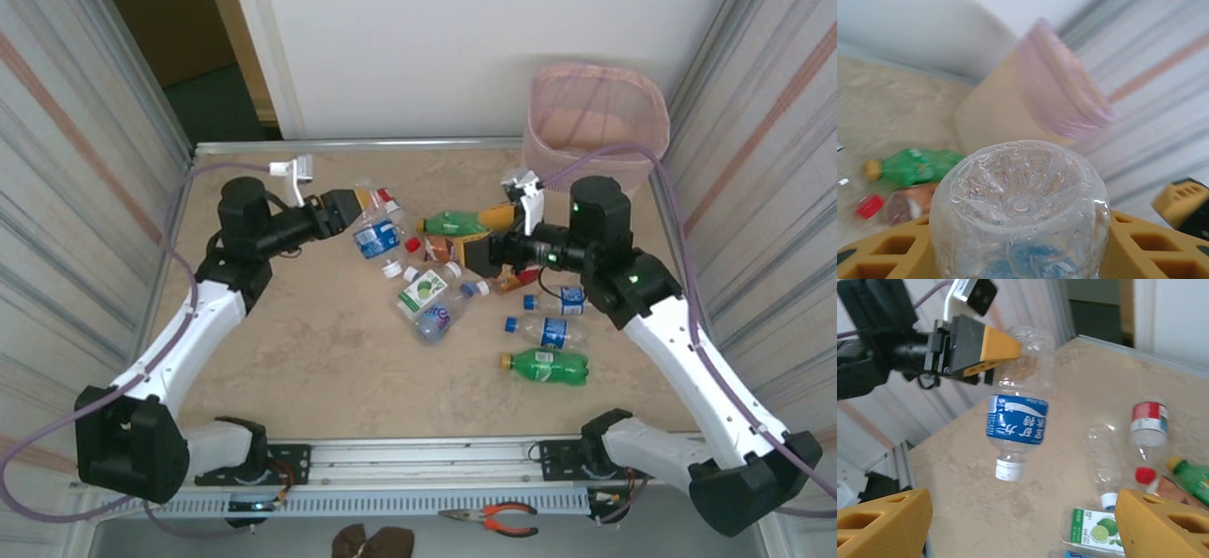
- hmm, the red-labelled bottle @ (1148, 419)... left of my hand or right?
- Right
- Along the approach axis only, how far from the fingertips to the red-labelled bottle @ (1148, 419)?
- 12.3 in
